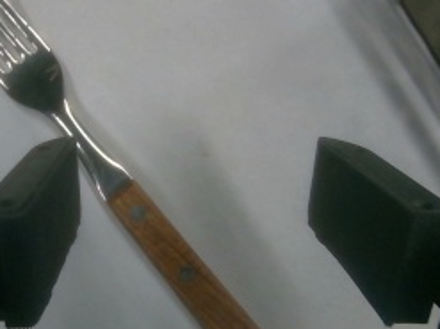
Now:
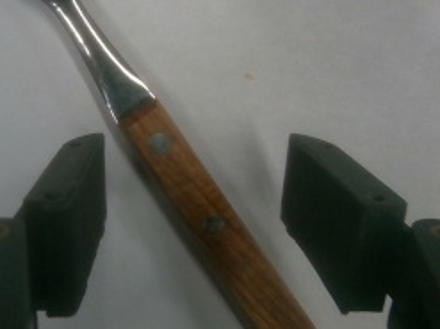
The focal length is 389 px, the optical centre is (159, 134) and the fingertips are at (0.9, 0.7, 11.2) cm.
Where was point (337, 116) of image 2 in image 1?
[279, 178]
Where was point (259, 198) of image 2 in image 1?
[224, 249]
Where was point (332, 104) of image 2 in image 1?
[273, 168]
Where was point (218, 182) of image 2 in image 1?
[187, 239]
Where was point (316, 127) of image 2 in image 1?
[264, 187]
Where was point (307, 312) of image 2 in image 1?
out of view
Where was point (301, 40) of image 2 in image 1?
[243, 122]
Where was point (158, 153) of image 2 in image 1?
[137, 221]
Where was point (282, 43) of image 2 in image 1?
[228, 126]
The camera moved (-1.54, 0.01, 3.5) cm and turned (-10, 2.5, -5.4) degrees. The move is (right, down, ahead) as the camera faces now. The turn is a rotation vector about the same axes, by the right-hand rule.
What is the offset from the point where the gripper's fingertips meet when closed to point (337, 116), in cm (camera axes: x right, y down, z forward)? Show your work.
In image 1: (279, 178)
Lens distortion: small
With the camera's turn undone = (279, 178) rotated by (10, -2.5, 5.4) degrees = (258, 120)
Parallax in x = 258 - 337 = -79 px
Pixels from centre = 258 - 159 = 99 px
Depth = (focal length * move right - pixels from centre * move ahead) / parallax = (389 * (-1.54) - 99 * 3.5) / (-79) = (-599.06 - 346.5) / (-79) = -945.56 / (-79) = 12.0 cm
Right of the camera = (x - centre x) * depth / focal length = (337 - 159) * 12.0 / 389 = 5.5 cm
Down from the camera = (y - centre y) * depth / focal length = (116 - 134) * 12.0 / 389 = -0.6 cm
From the fingertips = (right, down, depth) - fingertips = (5.5, -0.6, 12.0) - (0.9, 0.7, 11.2) = (4.6, -1.3, 0.8) cm
Between the fingers? maybe
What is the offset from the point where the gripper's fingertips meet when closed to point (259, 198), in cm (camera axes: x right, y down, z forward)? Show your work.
In image 1: (224, 249)
Lens distortion: small
With the camera's turn undone = (224, 249) rotated by (10, -2.5, 5.4) degrees = (197, 182)
Parallax in x = 197 - 259 = -62 px
Pixels from centre = 197 - 159 = 38 px
Depth = (focal length * move right - pixels from centre * move ahead) / parallax = (389 * (-1.54) - 38 * 3.5) / (-62) = (-599.06 - 133) / (-62) = -732.06 / (-62) = 11.8 cm
Right of the camera = (x - centre x) * depth / focal length = (259 - 159) * 11.8 / 389 = 3.0 cm
Down from the camera = (y - centre y) * depth / focal length = (198 - 134) * 11.8 / 389 = 1.9 cm
From the fingertips = (right, down, depth) - fingertips = (3.0, 1.9, 11.8) - (0.9, 0.7, 11.2) = (2.1, 1.2, 0.6) cm
Between the fingers? maybe
